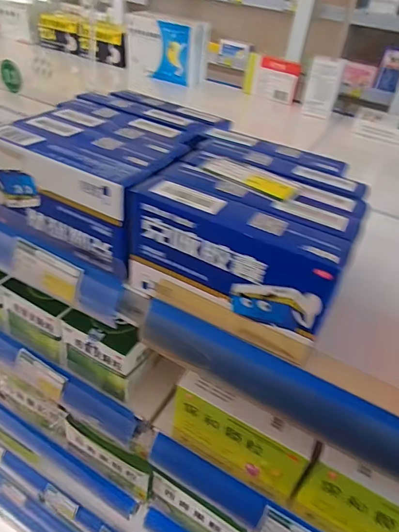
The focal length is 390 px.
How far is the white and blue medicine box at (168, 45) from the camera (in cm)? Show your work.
Opposite edges: (126, 49), (207, 49)
Physical span ≈ 16.8 cm
Span in the image = 207 − 126 = 81 px
Distance = focal length × physical span ÷ span in the image = 390 × 16.8 ÷ 81 = 80.9 cm
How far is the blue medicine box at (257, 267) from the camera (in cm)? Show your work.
Opposite edges: (129, 210), (333, 295)
Physical span ≈ 14.7 cm
Span in the image = √((333 − 129)² + (295 − 210)²) = 221 px
Distance = focal length × physical span ÷ span in the image = 390 × 14.7 ÷ 221 = 25.9 cm
